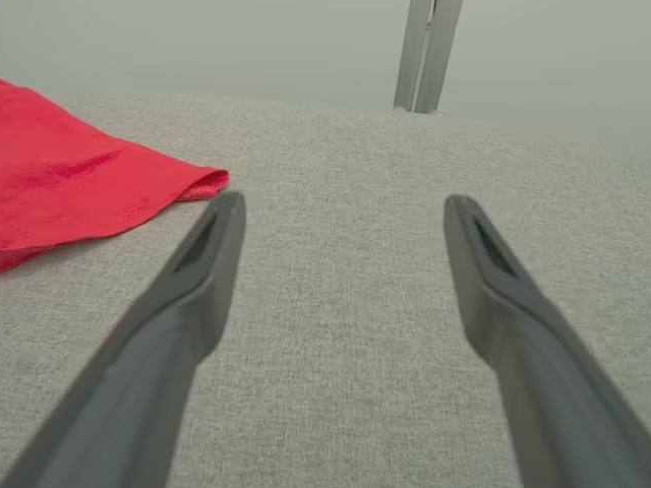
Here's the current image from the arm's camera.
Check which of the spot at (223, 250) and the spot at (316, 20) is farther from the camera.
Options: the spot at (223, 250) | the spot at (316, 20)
the spot at (316, 20)
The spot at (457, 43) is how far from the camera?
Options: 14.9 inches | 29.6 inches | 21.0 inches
29.6 inches
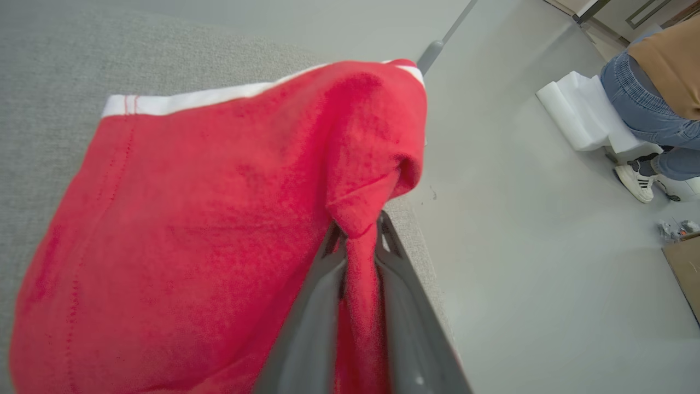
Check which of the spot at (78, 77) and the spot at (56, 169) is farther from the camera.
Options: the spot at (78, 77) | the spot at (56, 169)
the spot at (78, 77)
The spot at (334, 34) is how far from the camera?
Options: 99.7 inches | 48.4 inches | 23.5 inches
23.5 inches
